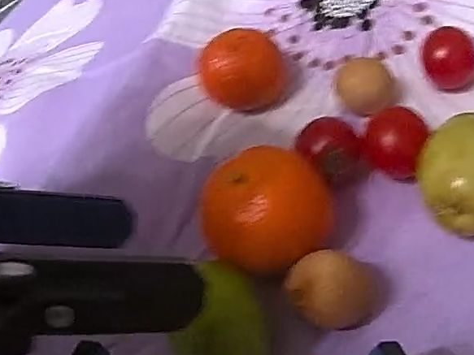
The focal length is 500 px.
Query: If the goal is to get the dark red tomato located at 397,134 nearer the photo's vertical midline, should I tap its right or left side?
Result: right
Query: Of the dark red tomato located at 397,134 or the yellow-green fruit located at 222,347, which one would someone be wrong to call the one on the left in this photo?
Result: the dark red tomato
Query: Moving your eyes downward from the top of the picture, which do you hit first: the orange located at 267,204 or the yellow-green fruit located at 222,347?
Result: the orange
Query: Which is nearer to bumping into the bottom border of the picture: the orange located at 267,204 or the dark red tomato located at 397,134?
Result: the orange
